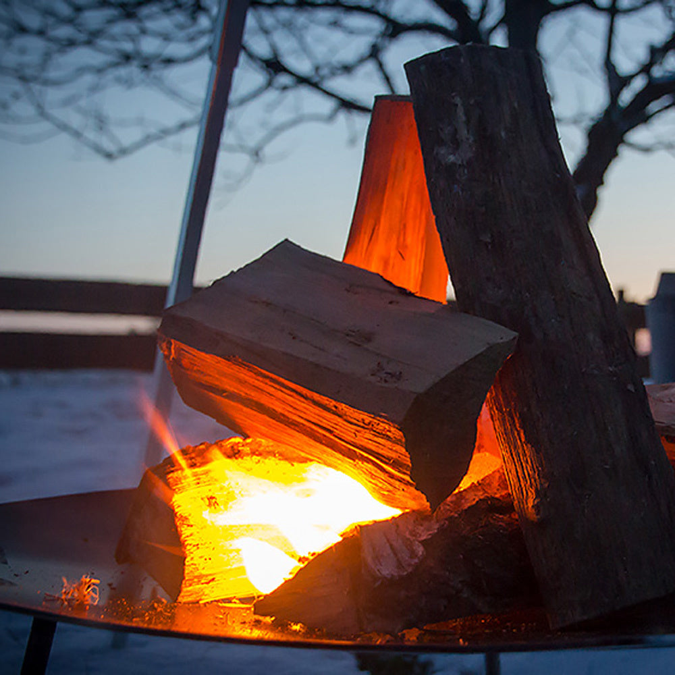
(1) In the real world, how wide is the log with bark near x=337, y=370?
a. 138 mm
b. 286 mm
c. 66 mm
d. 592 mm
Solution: a
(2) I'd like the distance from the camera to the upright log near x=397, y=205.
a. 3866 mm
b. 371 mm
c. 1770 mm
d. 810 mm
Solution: d
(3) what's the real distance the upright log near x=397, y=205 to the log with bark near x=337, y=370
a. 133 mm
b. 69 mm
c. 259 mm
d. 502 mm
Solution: c
